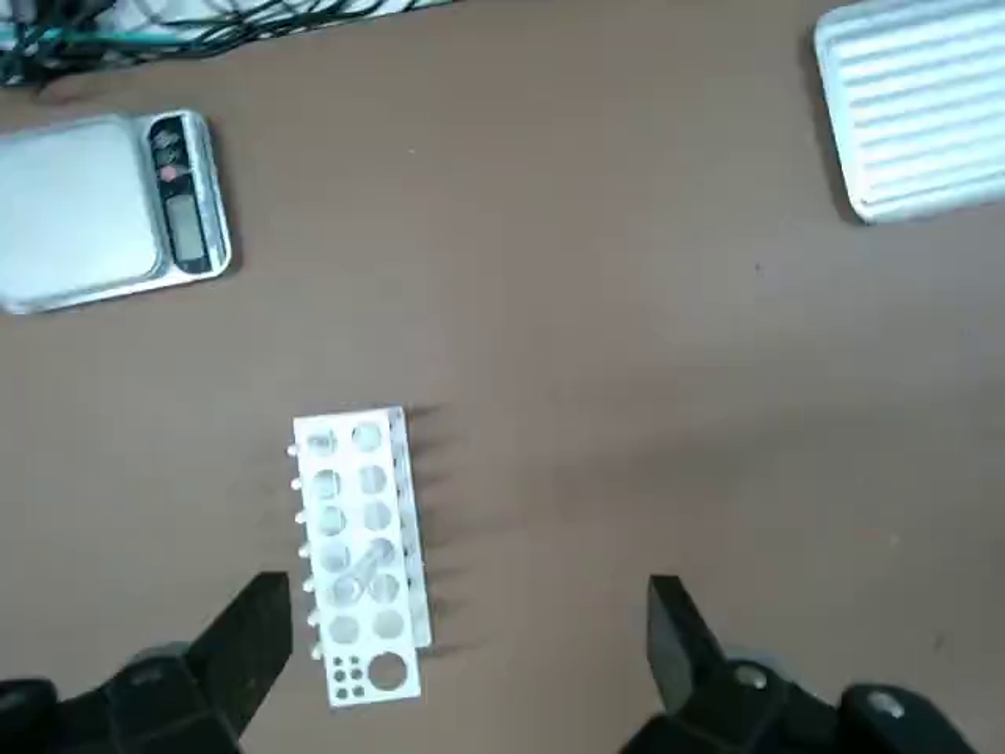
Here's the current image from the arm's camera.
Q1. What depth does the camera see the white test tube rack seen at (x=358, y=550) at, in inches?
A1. Roughly 18.3 in.

